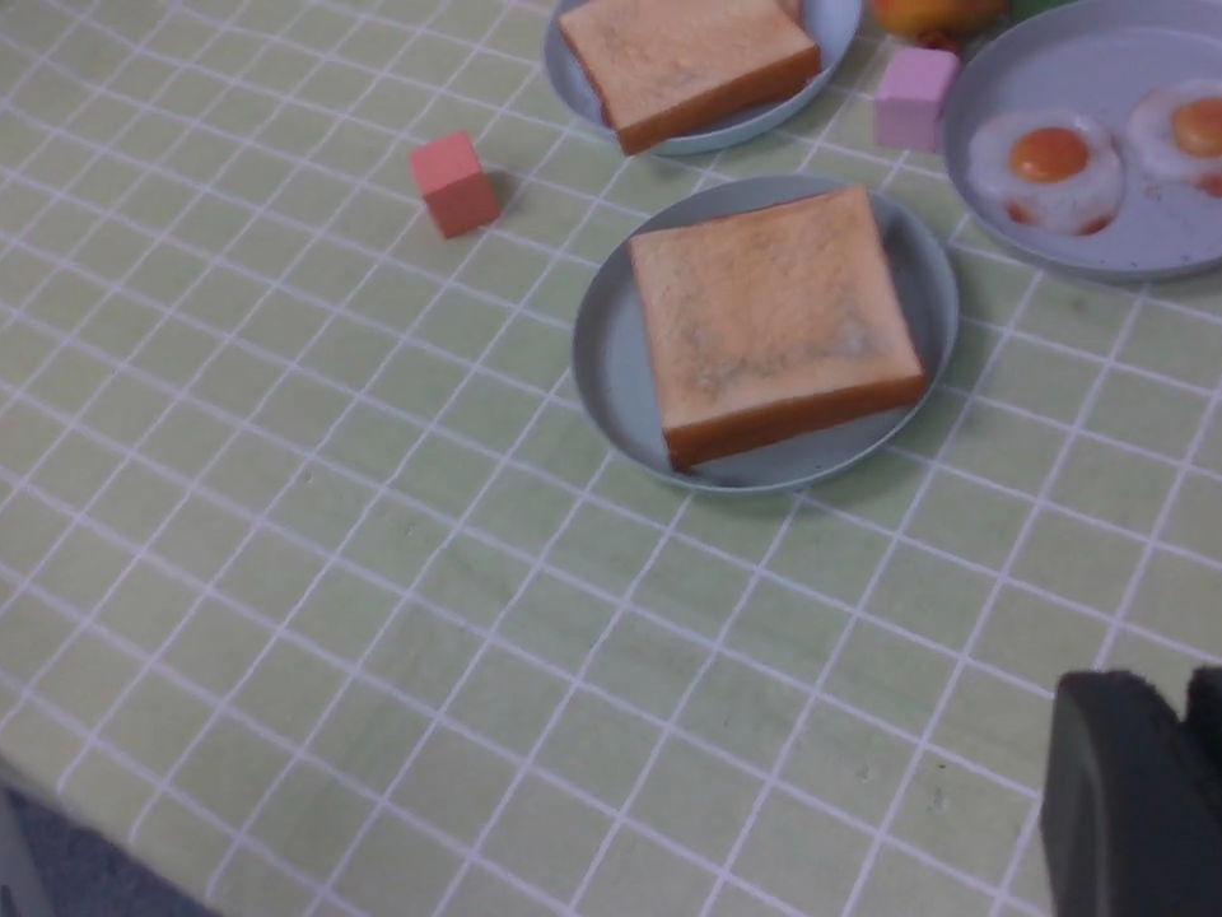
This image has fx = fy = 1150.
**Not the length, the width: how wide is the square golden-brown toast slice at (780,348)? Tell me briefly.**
Best guess: 12 centimeters.

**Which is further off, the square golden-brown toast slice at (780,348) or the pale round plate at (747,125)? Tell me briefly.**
The pale round plate is more distant.

